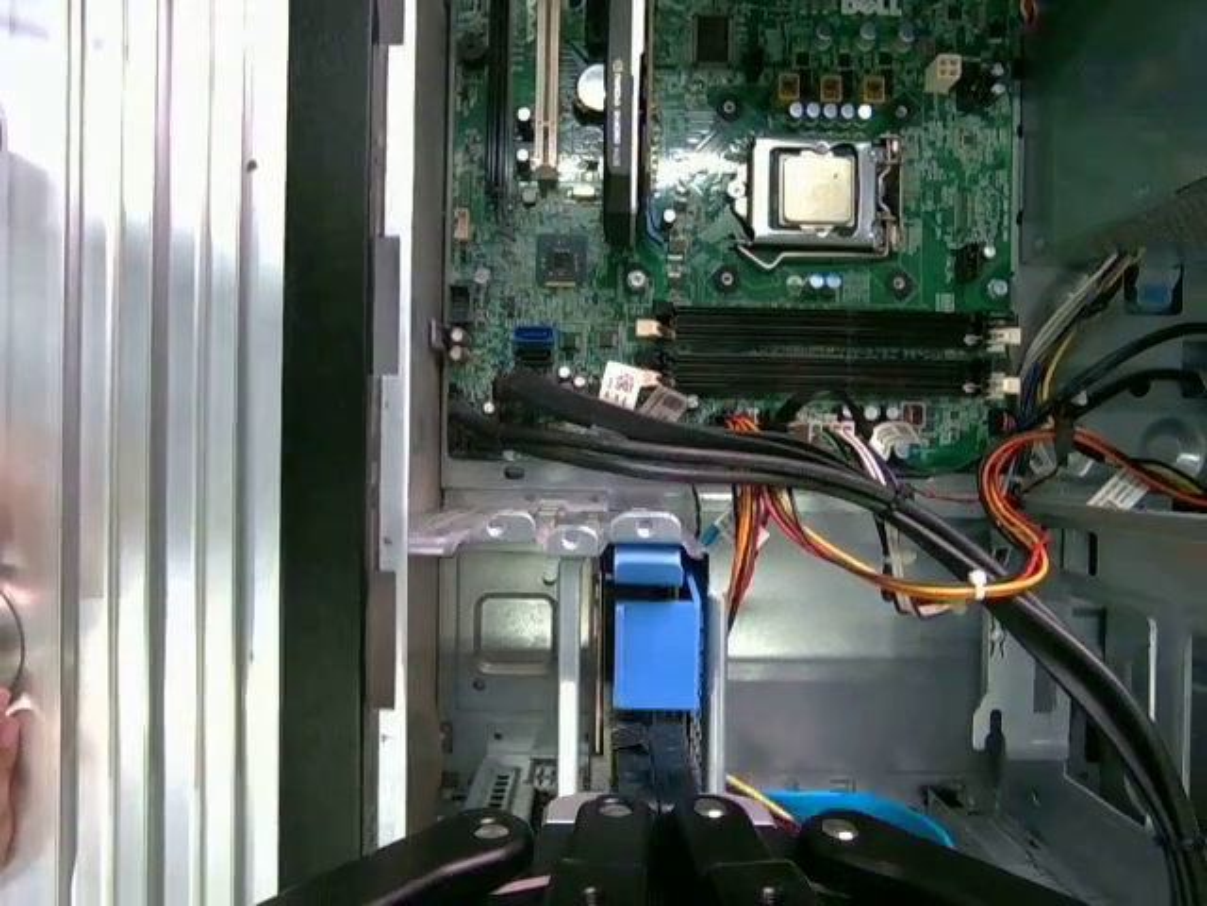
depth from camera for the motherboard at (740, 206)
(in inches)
Roughly 12.7 in.
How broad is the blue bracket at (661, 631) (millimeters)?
Roughly 22 mm.
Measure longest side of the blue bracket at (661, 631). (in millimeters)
Roughly 40 mm.
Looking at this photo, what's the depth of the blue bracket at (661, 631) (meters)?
Roughly 0.183 m.
